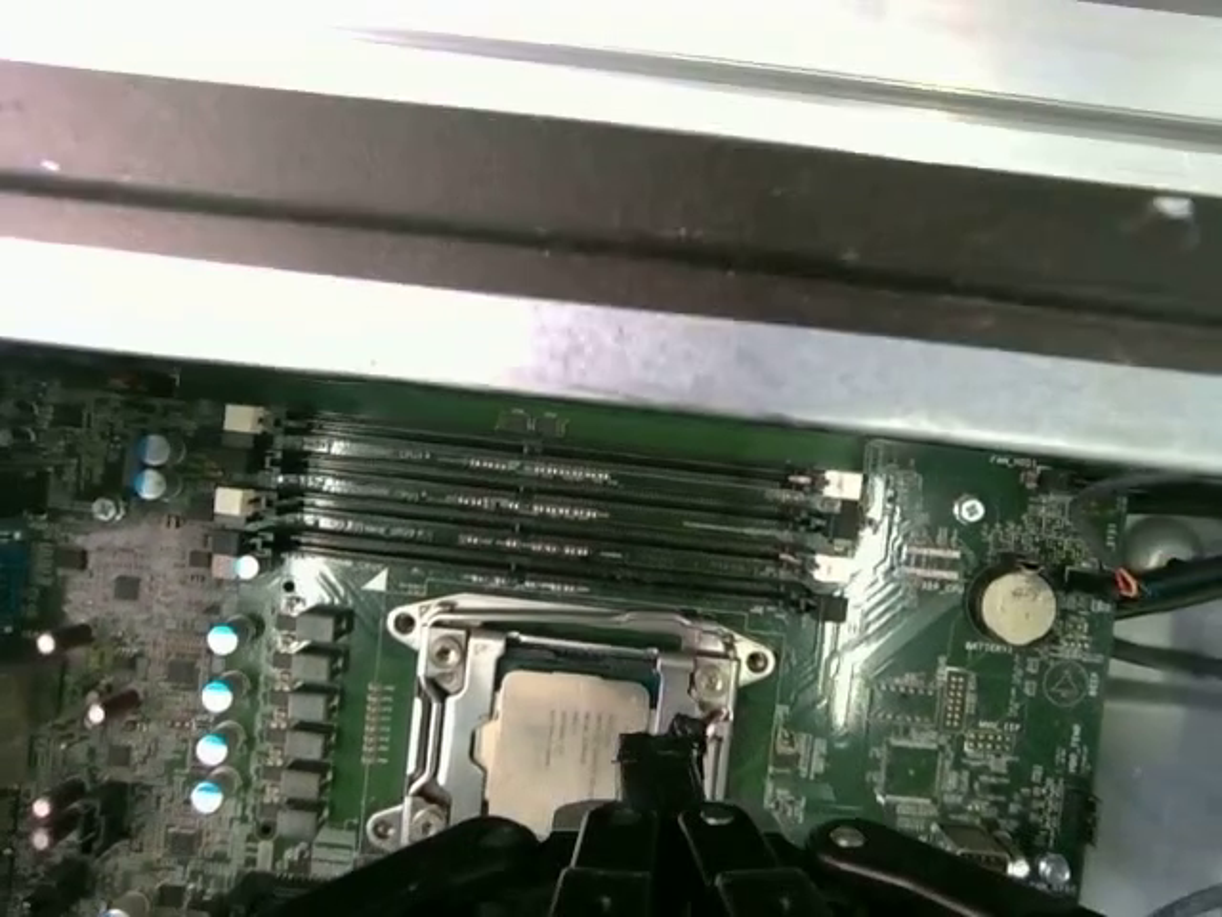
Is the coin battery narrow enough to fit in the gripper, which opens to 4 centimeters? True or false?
true
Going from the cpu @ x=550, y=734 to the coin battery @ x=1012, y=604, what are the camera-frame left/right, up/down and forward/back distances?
12 centimeters right, 3 centimeters up, 0 centimeters forward
